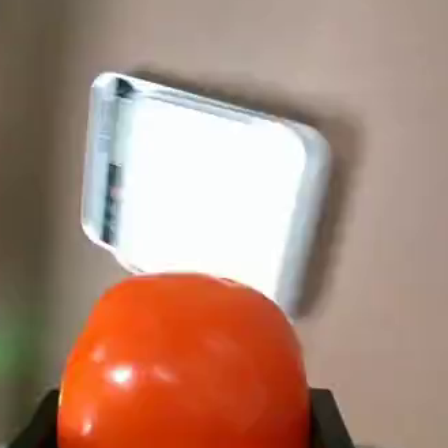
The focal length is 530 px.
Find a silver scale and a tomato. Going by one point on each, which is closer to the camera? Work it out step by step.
Silver scale: at (199, 184), depth ≈ 36.3 cm
Tomato: at (187, 403), depth ≈ 11.9 cm
Compare the depths: 11.9 < 36.3
Closer: tomato
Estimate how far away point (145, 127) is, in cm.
38.3
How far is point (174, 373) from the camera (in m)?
0.12
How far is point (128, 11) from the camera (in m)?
0.41
